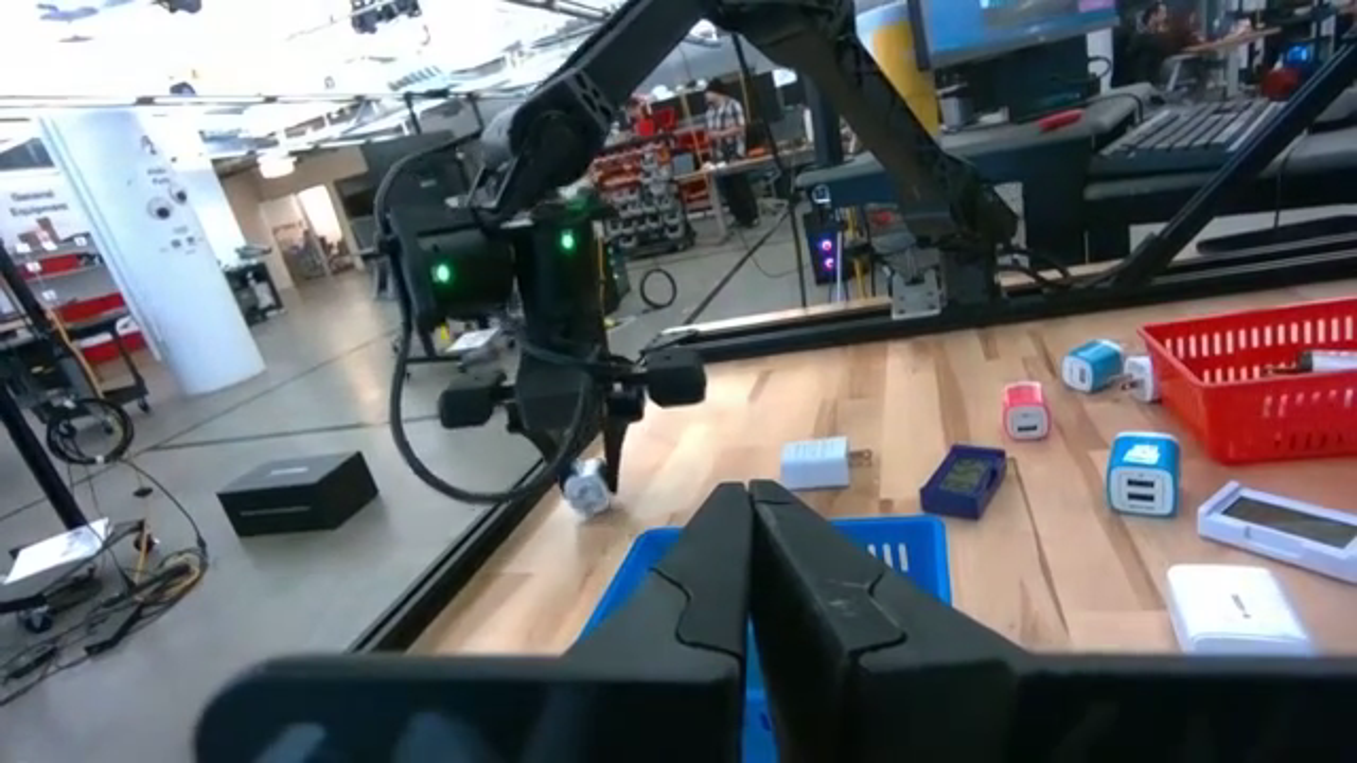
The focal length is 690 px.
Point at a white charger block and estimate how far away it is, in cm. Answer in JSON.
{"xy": [817, 469], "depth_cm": 47.8}
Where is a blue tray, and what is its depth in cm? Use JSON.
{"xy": [902, 539], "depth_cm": 31.7}
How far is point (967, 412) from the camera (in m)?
0.54
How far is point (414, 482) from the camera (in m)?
2.86
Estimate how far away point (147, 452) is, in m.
3.96
